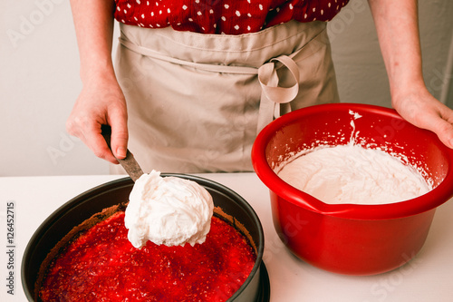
[request] Work out how far the white cream on spatula @ (168, 211) is from the camera's viewpoint.
[reply] ~24.0 inches.
[request] Quick one: depth of the cake @ (146, 266)?
[reply] ~25.7 inches.
[request] Camera distance of the spot at pixel (102, 6)?
[reply] ~31.4 inches.
[request] How far into the scene is the spot at pixel (98, 20), counting from the camera?
[reply] ~31.1 inches.
